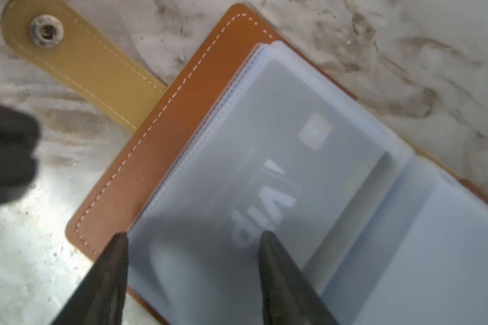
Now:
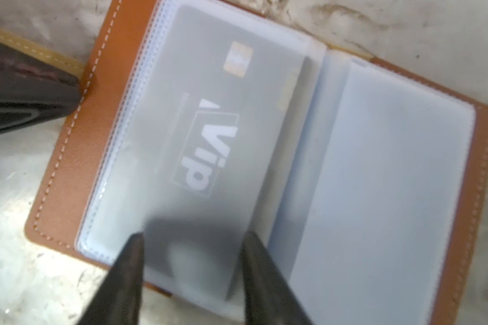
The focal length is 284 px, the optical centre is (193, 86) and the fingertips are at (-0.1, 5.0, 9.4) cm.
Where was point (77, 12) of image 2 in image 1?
[162, 33]
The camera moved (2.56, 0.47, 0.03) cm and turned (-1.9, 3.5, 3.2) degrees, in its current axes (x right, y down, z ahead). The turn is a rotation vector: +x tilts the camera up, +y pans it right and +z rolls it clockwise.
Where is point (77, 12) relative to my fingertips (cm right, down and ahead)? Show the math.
In image 1: (162, 33)
Lens distortion: small
Corrected for the turn = (162, 33) rotated by (1.9, -3.5, -3.2) degrees = (141, 25)
Parallax in x = 141 - 77 = 64 px
Pixels from centre = 141 - 193 = -52 px
Depth = (focal length · move right - pixels from centre · move ahead) / parallax = (284 · 2.56 - (-52) · 0.03) / 64 = (727.04 - (-1.56)) / 64 = 728.6 / 64 = 11.4 cm
Right of the camera ≈ -4.7 cm
Down from the camera ≈ -2.8 cm
Offset = (right, down, depth) - fingertips = (-4.7, -2.8, 11.4) - (-0.1, 5.0, 9.4) = (-4.6, -7.8, 2.0) cm
Is that point where the fingertips would close? no
